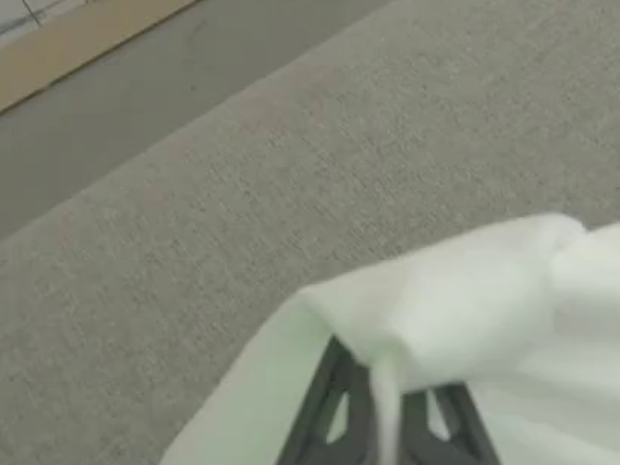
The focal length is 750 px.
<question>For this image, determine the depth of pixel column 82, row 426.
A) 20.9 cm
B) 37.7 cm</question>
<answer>A</answer>
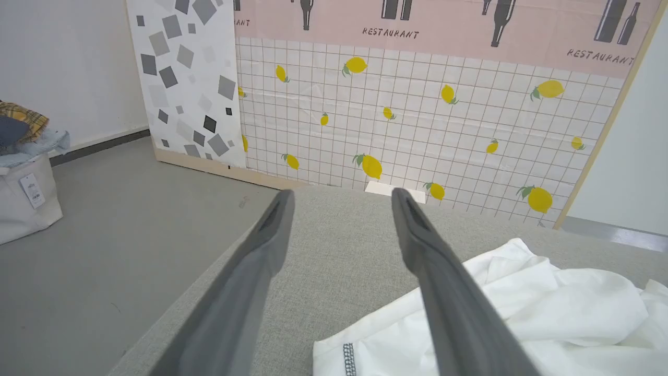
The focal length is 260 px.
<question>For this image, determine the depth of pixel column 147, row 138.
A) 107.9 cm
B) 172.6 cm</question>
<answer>B</answer>
